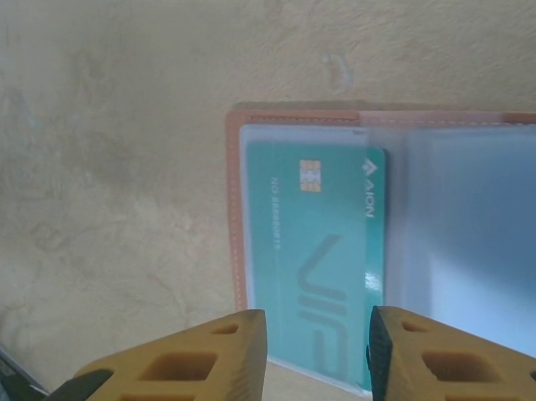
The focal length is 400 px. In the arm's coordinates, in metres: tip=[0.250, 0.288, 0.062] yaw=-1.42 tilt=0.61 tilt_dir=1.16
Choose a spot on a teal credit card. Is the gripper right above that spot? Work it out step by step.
Teal credit card: pixel (317, 195)
Going straight down, the gripper lands at: (387, 269)
Error right in the picture ≈ -0.026 m
Error up in the picture ≈ 0.022 m
Picture right, in the arm's axes = (cos(yaw), sin(yaw)) = (cos(-1.42), sin(-1.42)) = (0.150, -0.989)
Picture up, in the arm's axes = (-sin(yaw), cos(yaw)) = (0.989, 0.150)
Move = error right × picture right + error up × picture up = -0.026 × (0.150, -0.989) + 0.022 × (0.989, 0.150) = (0.018, 0.029) m
Target = tip + move = (0.250, 0.288) + (0.018, 0.029) = (0.268, 0.317) m
Length of the move = √(0.018² + 0.029²) = 0.034 m
Lined up (within 0.02 m)? 0.034 ≥ 0.02, so no
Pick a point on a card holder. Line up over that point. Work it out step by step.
Card holder: pixel (513, 227)
Going straight down, the gripper lands at: (387, 269)
Error right in the picture ≈ 0.036 m
Error up in the picture ≈ 0.020 m
Picture right, in the arm's axes = (cos(yaw), sin(yaw)) = (cos(-1.42), sin(-1.42)) = (0.150, -0.989)
Picture up, in the arm's axes = (-sin(yaw), cos(yaw)) = (0.989, 0.150)
Move = error right × picture right + error up × picture up = 0.036 × (0.150, -0.989) + 0.020 × (0.989, 0.150) = (0.025, -0.033) m
Target = tip + move = (0.250, 0.288) + (0.025, -0.033) = (0.275, 0.255) m
Length of the move = √(0.025² + (-0.033)²) = 0.041 m
Already lined up (within 0.02 m)? 0.041 ≥ 0.02, so no
